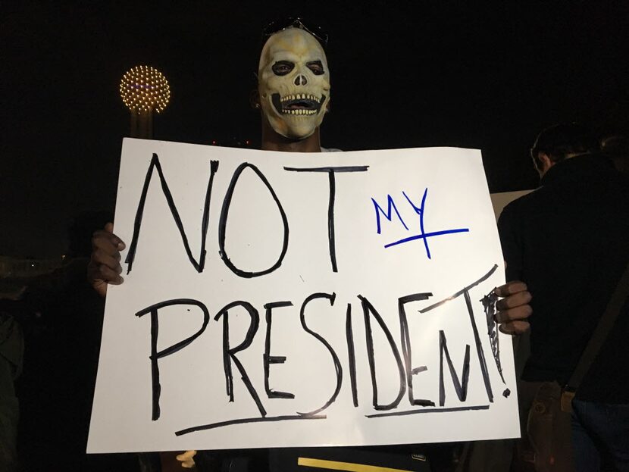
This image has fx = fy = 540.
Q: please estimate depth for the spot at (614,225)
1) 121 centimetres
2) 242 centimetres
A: 1
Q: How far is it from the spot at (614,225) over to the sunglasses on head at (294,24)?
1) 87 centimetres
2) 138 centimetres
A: 1
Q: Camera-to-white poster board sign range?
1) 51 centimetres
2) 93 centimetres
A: 2
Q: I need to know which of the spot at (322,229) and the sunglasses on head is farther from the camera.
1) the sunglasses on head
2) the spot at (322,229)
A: 1
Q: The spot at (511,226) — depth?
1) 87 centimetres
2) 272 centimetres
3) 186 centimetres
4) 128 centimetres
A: 4
